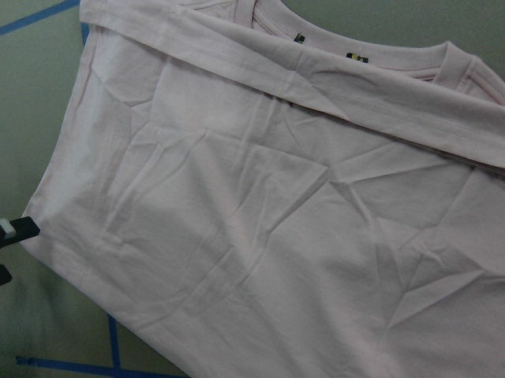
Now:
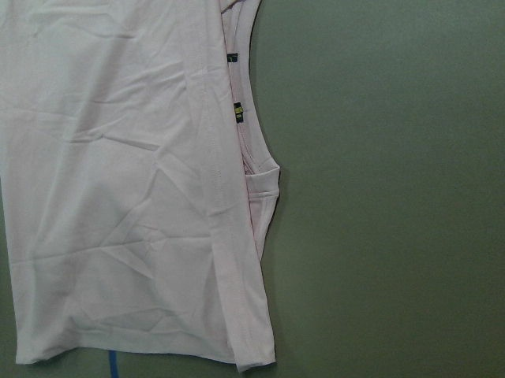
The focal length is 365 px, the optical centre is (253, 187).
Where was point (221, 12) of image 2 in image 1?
out of view
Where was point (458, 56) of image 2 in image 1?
out of view
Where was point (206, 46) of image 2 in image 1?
out of view
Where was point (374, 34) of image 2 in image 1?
out of view
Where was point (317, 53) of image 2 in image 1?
out of view
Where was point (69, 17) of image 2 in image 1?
out of view
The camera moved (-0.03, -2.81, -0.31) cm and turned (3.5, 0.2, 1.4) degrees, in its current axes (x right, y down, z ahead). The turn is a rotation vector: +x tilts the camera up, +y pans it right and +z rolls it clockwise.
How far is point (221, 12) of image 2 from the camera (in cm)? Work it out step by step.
Same point in image 1: out of view, so can't triangulate
Estimated depth ~ 32.6 cm
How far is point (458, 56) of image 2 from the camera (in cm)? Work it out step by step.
Same point in image 1: out of view, so can't triangulate
Estimated depth ~ 26.0 cm
